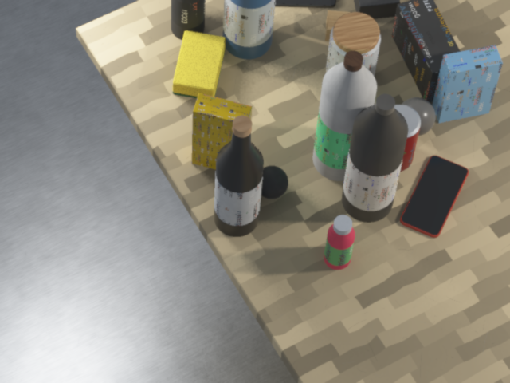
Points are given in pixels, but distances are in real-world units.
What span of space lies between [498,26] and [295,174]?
484 mm

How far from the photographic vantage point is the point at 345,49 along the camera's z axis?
3.21m

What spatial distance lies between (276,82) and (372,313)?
471mm

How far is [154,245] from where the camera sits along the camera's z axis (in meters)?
3.98

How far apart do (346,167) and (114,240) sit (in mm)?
960

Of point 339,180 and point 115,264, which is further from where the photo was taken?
point 115,264

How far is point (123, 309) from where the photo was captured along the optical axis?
12.790 ft

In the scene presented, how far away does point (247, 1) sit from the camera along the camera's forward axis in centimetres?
319.3

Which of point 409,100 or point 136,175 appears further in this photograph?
point 136,175

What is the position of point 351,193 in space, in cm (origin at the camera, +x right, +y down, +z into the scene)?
(16.0, 0.3, 313.9)

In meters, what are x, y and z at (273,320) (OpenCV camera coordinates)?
(0.031, 0.210, 3.099)

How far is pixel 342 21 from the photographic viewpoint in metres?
3.23

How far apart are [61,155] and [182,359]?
1.787ft

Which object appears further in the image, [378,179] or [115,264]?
[115,264]

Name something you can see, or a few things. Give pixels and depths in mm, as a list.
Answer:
- bottle (374, 160): 3018 mm

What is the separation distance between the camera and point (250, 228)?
10.375ft

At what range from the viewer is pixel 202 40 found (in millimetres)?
3319

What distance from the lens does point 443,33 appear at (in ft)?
10.73
